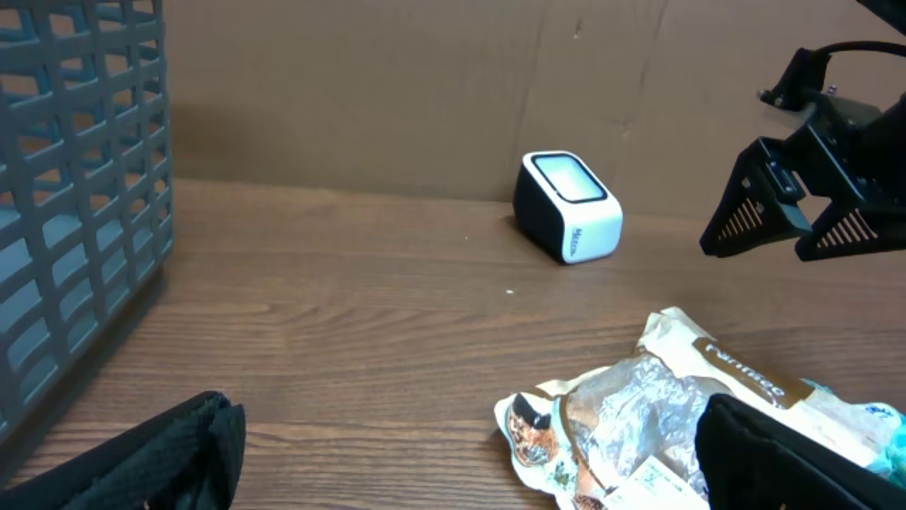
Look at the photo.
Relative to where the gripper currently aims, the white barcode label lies 109 mm right and 150 mm down.
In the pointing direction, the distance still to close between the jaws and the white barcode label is 97 mm.
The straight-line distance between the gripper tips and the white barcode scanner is 423 mm.
